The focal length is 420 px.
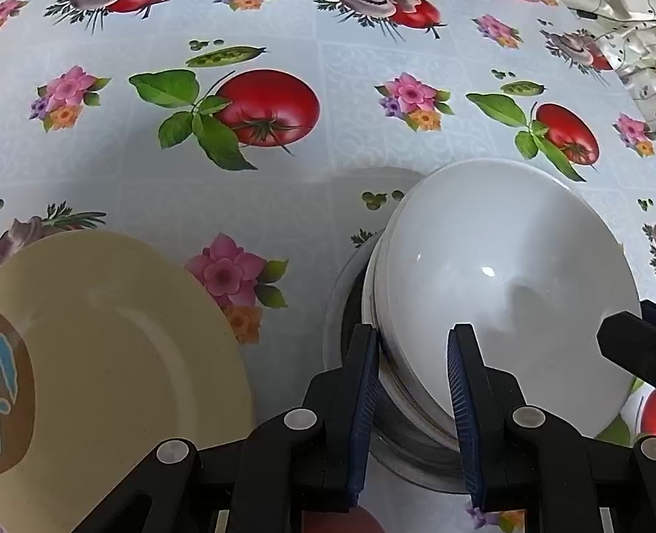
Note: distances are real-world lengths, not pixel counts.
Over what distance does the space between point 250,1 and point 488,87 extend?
0.21 m

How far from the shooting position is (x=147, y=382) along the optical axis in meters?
0.16

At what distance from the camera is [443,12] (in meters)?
0.34

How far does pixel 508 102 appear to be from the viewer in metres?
0.30

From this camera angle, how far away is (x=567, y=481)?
2.21 inches

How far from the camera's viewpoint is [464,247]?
0.521 feet

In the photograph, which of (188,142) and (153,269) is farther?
(188,142)

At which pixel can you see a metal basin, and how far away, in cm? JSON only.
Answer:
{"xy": [412, 446], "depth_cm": 15.5}

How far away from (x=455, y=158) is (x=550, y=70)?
0.628ft

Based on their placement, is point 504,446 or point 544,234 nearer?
point 504,446

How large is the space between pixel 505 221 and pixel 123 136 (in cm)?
21.7

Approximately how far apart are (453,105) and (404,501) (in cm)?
26.1

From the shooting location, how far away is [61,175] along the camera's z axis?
0.686 ft

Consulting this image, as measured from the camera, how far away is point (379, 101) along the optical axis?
272 mm

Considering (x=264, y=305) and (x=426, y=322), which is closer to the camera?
(x=426, y=322)

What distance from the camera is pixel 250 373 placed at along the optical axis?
19.2cm

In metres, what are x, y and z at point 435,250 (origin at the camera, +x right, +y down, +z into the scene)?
(0.040, -0.006, 0.152)

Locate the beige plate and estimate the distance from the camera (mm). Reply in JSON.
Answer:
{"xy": [97, 381], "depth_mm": 160}

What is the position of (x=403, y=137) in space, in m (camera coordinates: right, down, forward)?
(0.048, -0.084, 0.262)
